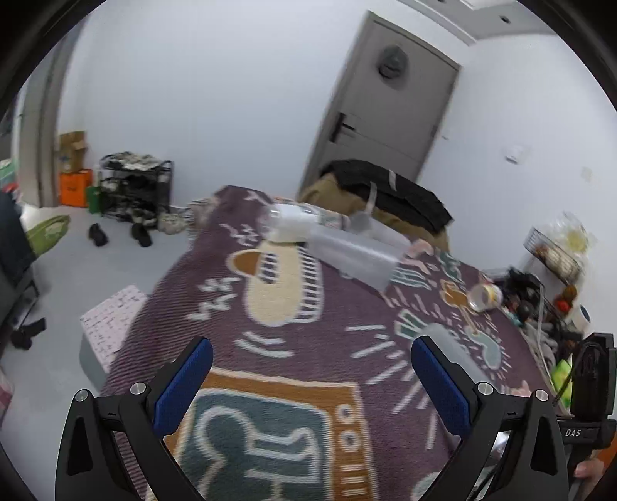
**Question:** What's the camera's distance to point (252, 249)? [centimeters] Round it. Reply in plain English.
**Answer:** It's roughly 38 cm from the lens.

**Question:** Tell me whether point (314, 289) is closer to the camera than point (324, 183). Yes or no?
**Answer:** Yes

**Question:** Which is further off, point (367, 219) or point (447, 96)? Reply in plain English.
**Answer:** Point (447, 96), I'd say.

**Question:** With point (294, 303) as zero, what's the depth of point (122, 281)? [centimeters] Round it. Reply in plain English.
**Answer:** Roughly 76 cm farther from the camera.

